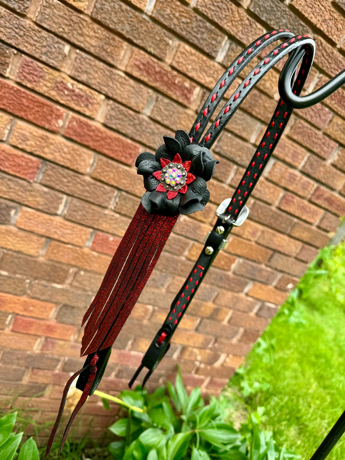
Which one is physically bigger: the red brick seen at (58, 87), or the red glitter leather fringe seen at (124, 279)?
red glitter leather fringe
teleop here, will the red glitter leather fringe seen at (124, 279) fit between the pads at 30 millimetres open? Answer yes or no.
no
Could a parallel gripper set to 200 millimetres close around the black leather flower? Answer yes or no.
yes
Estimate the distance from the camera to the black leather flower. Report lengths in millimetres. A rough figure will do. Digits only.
535
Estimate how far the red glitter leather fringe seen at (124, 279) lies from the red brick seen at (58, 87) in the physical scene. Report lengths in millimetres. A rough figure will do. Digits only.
447
